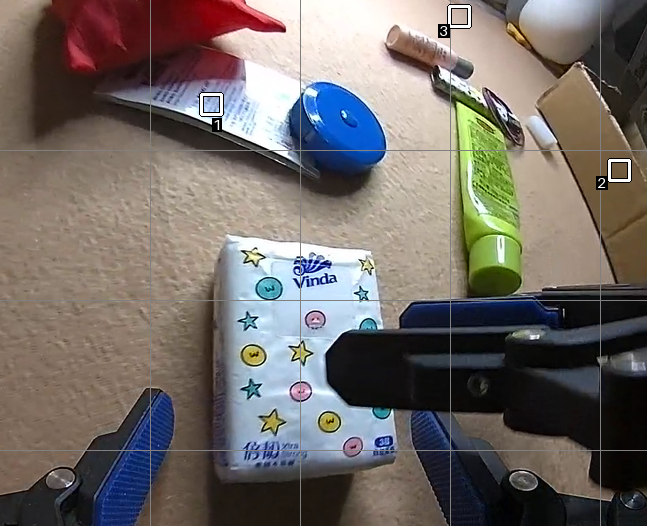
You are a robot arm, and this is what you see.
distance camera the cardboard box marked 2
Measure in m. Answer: about 0.271 m
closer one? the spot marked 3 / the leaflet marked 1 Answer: the leaflet marked 1
